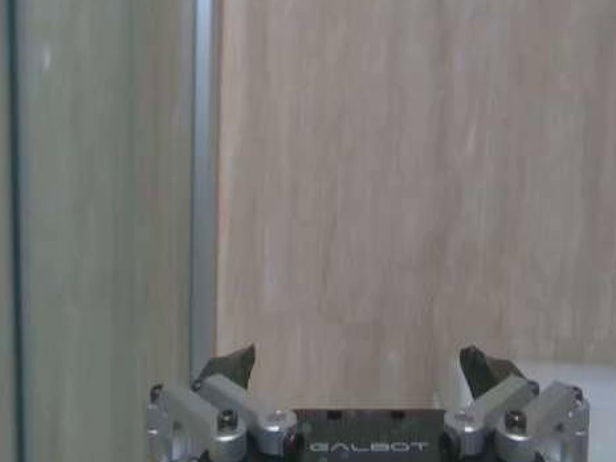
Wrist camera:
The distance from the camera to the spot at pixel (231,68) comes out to 67.6 centimetres.
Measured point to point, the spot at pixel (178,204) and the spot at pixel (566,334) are 60.2 centimetres apart.
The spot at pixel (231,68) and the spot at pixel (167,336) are 31.6 centimetres apart.
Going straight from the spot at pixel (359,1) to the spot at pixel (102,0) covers 36.6 centimetres.
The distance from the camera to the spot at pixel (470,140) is 63.8 centimetres.
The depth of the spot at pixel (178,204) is 63.4 centimetres.
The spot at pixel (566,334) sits 62.9 centimetres from the camera.
